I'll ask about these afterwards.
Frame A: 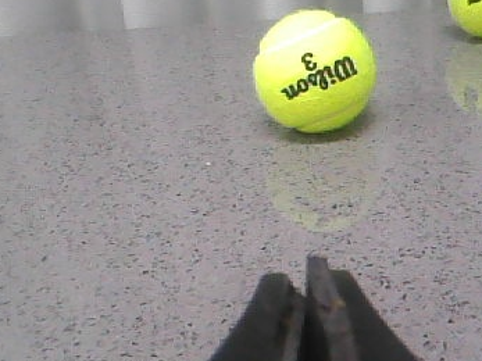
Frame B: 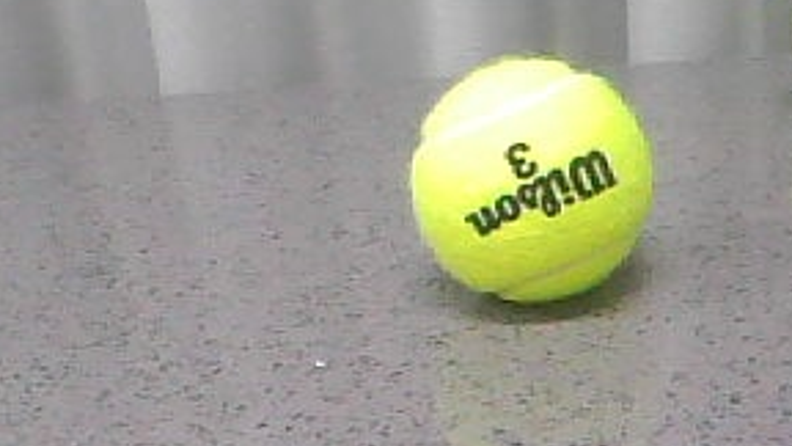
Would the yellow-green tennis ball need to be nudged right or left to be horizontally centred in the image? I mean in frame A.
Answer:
Left.
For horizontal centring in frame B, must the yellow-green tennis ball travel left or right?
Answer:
Left.
